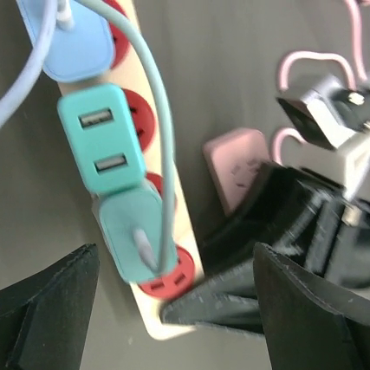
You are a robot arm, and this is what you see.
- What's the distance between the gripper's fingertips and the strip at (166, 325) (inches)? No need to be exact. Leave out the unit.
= 3
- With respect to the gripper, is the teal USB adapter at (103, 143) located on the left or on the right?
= left
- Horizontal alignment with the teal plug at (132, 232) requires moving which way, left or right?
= left
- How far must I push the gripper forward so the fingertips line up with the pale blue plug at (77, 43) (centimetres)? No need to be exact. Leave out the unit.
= 4
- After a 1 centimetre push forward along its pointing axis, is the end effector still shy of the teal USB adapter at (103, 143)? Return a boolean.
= True
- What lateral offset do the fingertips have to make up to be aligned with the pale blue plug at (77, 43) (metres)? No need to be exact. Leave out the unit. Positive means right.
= -0.03
